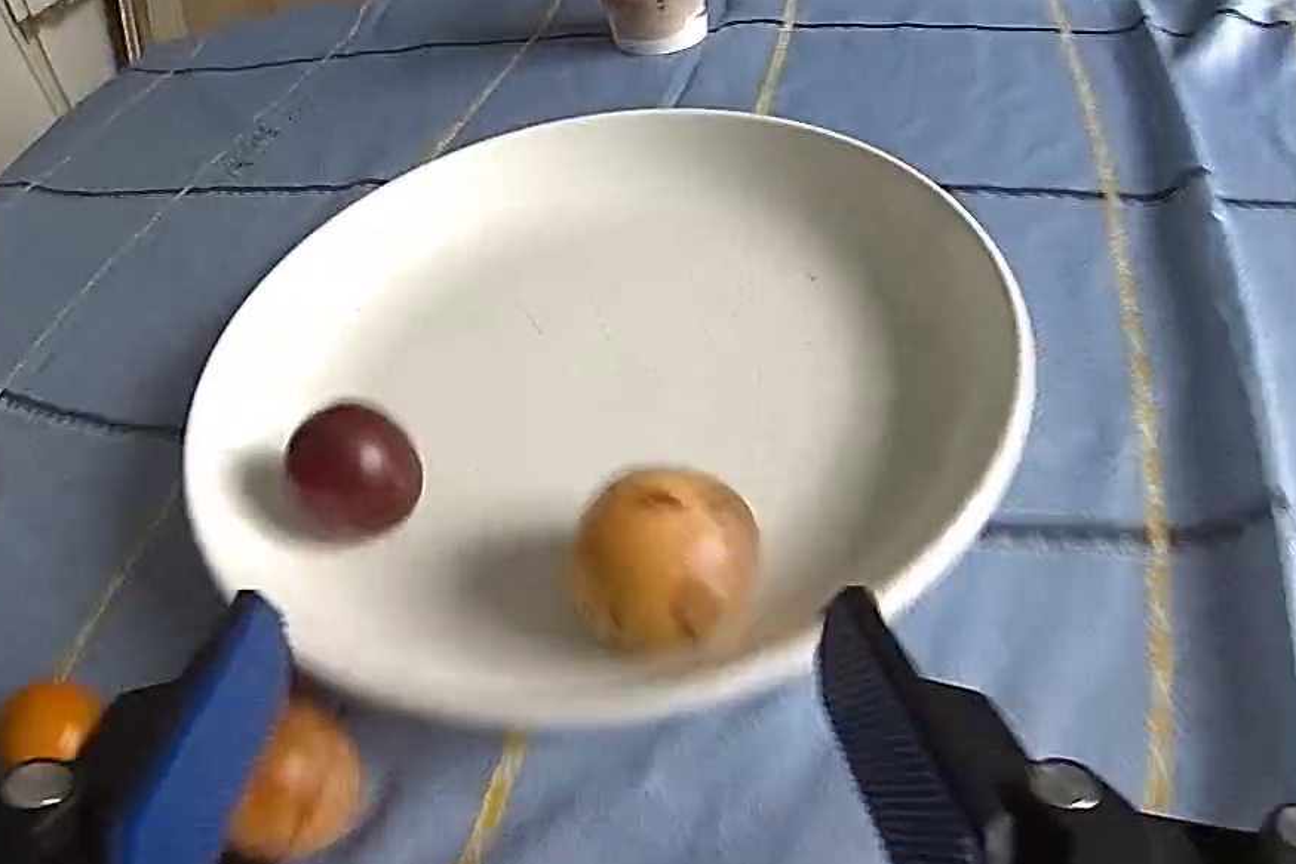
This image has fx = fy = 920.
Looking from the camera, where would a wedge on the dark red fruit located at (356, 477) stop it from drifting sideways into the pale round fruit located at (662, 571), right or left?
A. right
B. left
A. right
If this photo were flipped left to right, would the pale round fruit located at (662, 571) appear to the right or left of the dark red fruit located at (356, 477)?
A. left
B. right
A. left
